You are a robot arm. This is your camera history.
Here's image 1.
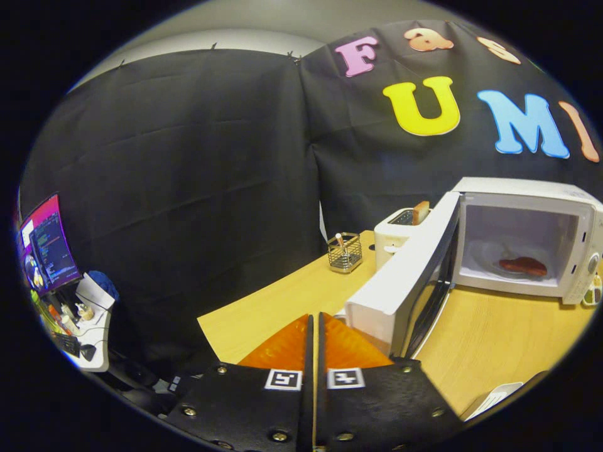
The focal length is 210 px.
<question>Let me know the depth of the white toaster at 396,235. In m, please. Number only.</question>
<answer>0.397</answer>
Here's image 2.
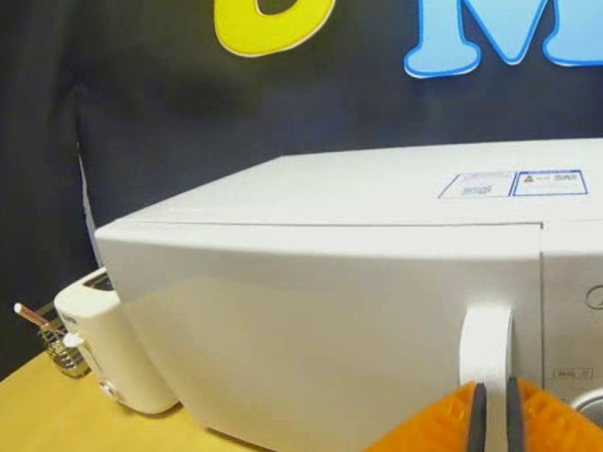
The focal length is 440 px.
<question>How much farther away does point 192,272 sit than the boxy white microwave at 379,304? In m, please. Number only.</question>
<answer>0.061</answer>
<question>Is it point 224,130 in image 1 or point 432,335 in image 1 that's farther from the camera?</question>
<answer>point 224,130 in image 1</answer>
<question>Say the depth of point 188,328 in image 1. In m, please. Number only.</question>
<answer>0.775</answer>
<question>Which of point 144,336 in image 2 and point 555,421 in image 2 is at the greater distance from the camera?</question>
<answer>point 144,336 in image 2</answer>
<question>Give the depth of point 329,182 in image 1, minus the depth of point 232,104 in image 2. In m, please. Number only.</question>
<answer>0.277</answer>
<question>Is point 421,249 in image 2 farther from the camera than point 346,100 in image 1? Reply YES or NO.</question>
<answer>NO</answer>
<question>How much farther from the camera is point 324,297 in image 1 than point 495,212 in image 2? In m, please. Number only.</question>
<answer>0.310</answer>
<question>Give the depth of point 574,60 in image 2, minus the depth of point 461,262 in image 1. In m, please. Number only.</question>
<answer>0.133</answer>
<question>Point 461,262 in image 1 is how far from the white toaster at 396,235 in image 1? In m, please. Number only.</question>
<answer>0.161</answer>
